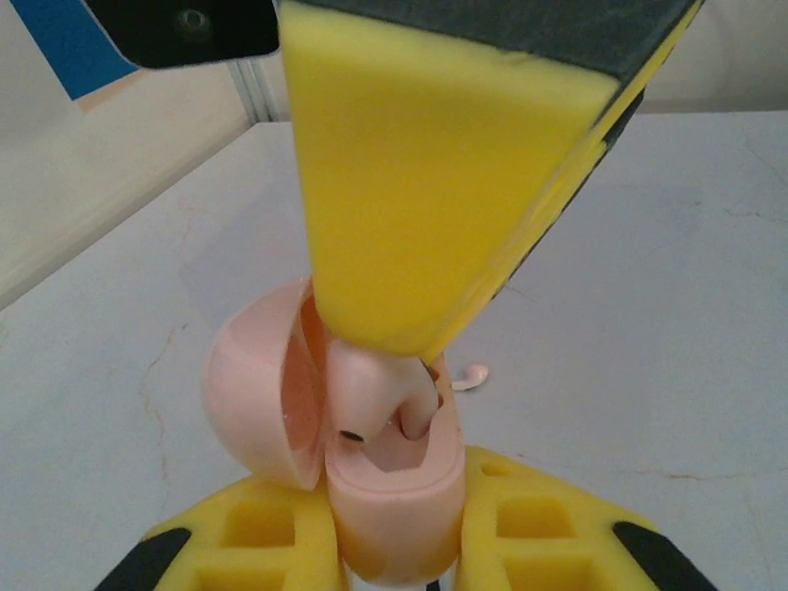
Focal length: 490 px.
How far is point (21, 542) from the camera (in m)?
0.273
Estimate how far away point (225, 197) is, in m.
0.570
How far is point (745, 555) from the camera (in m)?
0.202
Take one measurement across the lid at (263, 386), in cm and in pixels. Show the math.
Physical size ≈ 2.9 cm
Edge pixels: (262, 476), (265, 296)
Apparent size = √((265 - 262)² + (476 - 296)²) = 180 px
